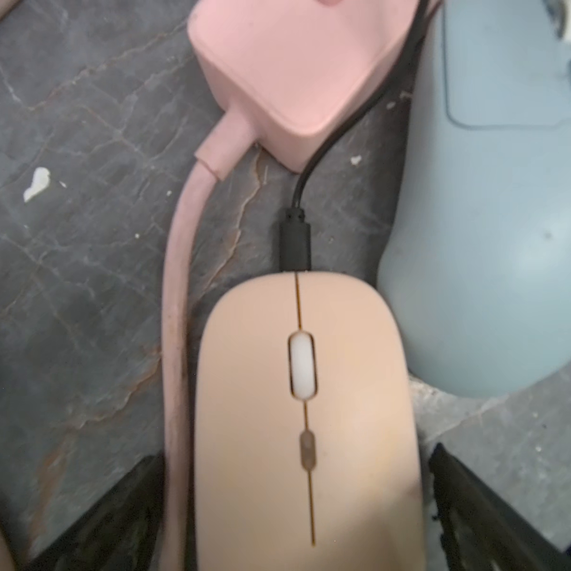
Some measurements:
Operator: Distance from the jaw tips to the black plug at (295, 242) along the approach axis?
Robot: 0.034 metres
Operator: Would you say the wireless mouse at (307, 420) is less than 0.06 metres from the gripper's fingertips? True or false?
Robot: true
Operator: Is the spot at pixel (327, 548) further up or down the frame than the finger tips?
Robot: down
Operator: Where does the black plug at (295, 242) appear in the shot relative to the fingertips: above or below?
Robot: above
